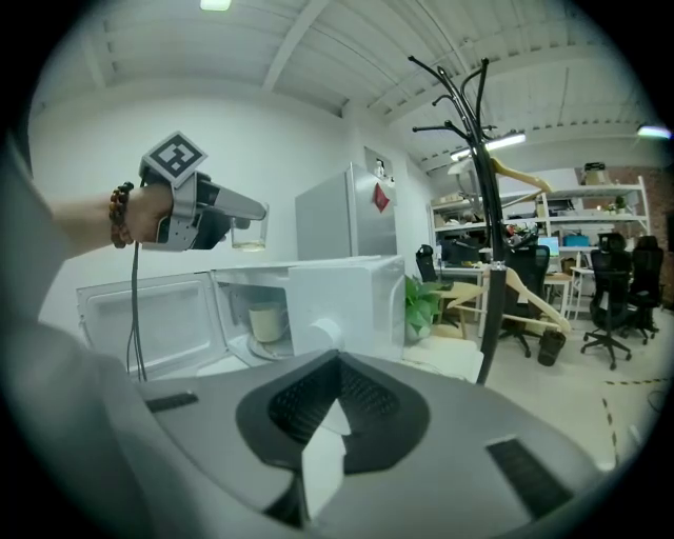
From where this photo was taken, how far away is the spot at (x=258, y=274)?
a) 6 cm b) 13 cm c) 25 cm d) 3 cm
c
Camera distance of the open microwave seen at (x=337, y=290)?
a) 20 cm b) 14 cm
b
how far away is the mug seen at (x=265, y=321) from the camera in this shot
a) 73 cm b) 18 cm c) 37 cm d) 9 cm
c
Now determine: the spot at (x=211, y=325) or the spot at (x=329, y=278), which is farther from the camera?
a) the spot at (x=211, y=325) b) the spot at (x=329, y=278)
a
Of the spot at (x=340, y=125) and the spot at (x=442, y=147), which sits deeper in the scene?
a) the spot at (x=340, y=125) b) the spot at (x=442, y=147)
b
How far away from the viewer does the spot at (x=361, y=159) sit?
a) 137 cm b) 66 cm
a
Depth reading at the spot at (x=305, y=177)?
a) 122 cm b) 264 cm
a
